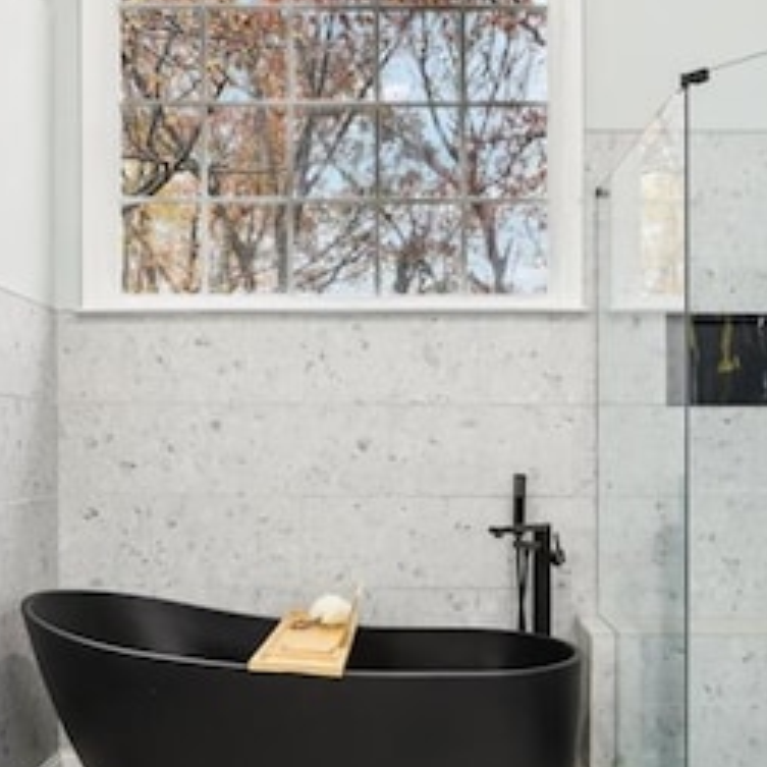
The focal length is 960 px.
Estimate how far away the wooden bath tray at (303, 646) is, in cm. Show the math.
Endpoints: (251, 655), (350, 655)
True span ≈ 24.7 cm
Span in pixels = 350 - 251 = 99 px
Distance = focal length × true span / span in pixels = 960 × 24.7 / 99 = 239.5 cm
